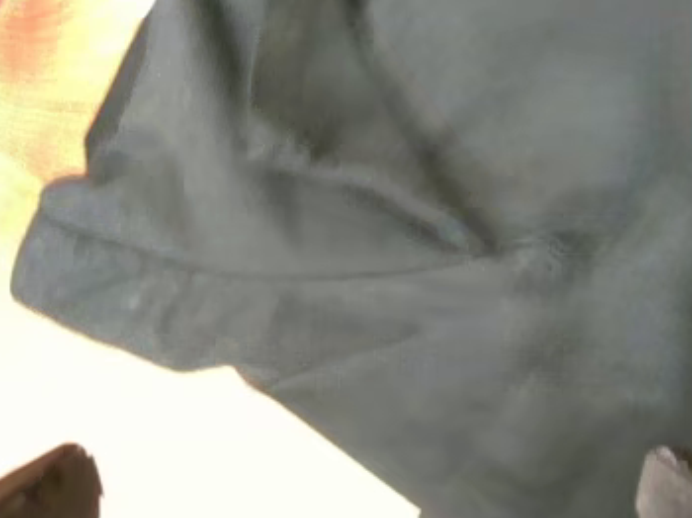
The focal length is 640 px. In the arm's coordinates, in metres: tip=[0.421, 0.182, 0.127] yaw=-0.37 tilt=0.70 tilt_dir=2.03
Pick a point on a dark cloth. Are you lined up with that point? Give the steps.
Dark cloth: at (560, 210)
Going straight down, the gripper lands at: (584, 360)
Gap right in the image: about -0.008 m
Gap up in the image: about 0.048 m
Image right, in the arm's axes = (cos(yaw), sin(yaw)) = (cos(-0.37), sin(-0.37)) = (0.932, -0.362)
Image up, in the arm's axes = (-sin(yaw), cos(yaw)) = (0.362, 0.932)
Move = gap right * image right + gap up * image up = -0.008 * (0.932, -0.362) + 0.048 * (0.362, 0.932) = (0.010, 0.048) m
New position = tip + move = (0.421, 0.182) + (0.010, 0.048) = (0.431, 0.230) m
Length of the move = sqrt(0.010^2 + 0.048^2) = 0.049 m
Lined up (within 0.02 m)? 0.049 >= 0.02, so no
